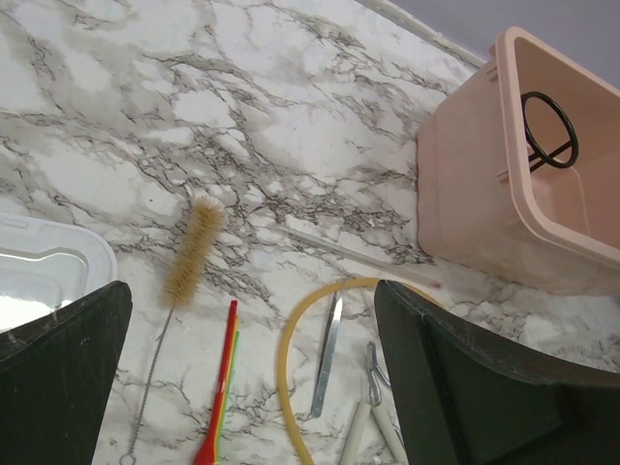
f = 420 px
To push the curved tan rubber tube @ (x=360, y=281) toward the tan bristle brush @ (x=206, y=210), should I put my hand on the right or left side of the curved tan rubber tube @ (x=360, y=281), as seen from the camera?
A) left
B) right
B)
Setting something down next to the curved tan rubber tube @ (x=360, y=281) but not between the curved tan rubber tube @ (x=360, y=281) and the tan bristle brush @ (x=206, y=210), which side of the curved tan rubber tube @ (x=360, y=281) should it go, right or left?
A) right
B) left
A)
To crop the curved tan rubber tube @ (x=360, y=281) out of the photo while keeping the tan bristle brush @ (x=206, y=210), which edge should you trim from: bottom or top?
A) bottom
B) top
A)
